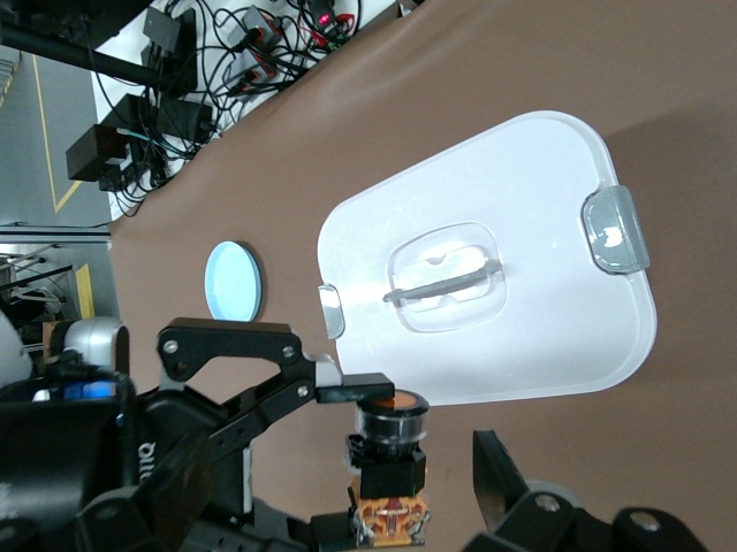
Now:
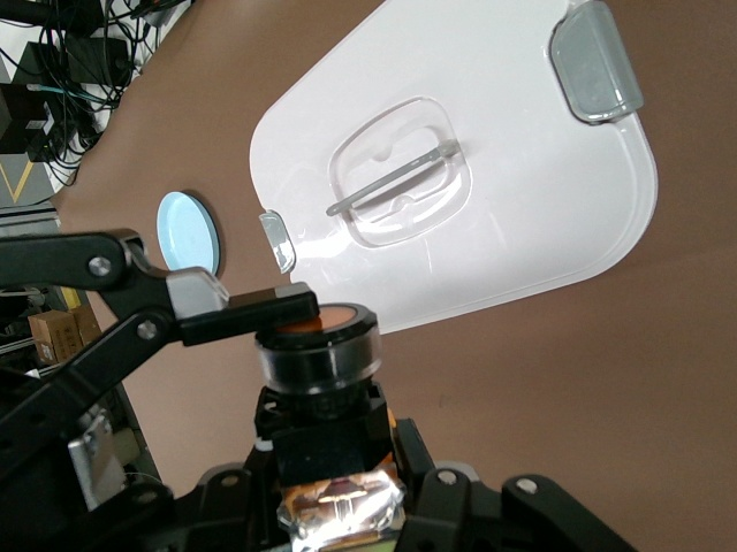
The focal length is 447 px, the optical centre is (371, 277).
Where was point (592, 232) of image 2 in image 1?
[601, 356]
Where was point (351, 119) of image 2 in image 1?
[414, 226]
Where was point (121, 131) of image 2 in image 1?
[190, 180]
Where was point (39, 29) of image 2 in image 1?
[143, 88]
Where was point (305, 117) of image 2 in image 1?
[375, 216]
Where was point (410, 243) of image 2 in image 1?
[448, 335]
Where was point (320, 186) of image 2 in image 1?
[377, 274]
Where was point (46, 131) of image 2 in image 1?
[122, 168]
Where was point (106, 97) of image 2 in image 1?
[184, 149]
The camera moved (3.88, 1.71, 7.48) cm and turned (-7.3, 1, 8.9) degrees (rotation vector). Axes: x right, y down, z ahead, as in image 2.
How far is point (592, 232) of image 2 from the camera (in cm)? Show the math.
Match in image 1: (601, 356)
Lens distortion: small
With the camera's turn undone = (601, 356) rotated by (7.3, -1, -8.9) degrees = (594, 263)
Parallax in y = 263 - 232 = 31 px
Pixels from centre = 263 - 277 = -14 px
Depth = (focal length × move down - pixels from centre × move ahead) / parallax = (447 × 1.71 - (-14) × 7.48) / 31 = (764.37 - (-104.72)) / 31 = 869.09 / 31 = 28.0 cm
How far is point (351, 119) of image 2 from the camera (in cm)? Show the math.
Match in image 1: (414, 226)
Lens distortion: small
With the camera's turn undone = (414, 226) rotated by (7.3, -1, -8.9) degrees = (394, 162)
Parallax in x = 394 - 351 = 43 px
Pixels from centre = 394 - 371 = 23 px
Depth = (focal length × move right - pixels from centre × move ahead) / parallax = (447 × 3.88 - 23 × 7.48) / 43 = (1734.36 - 172.04) / 43 = 1562.32 / 43 = 36.3 cm
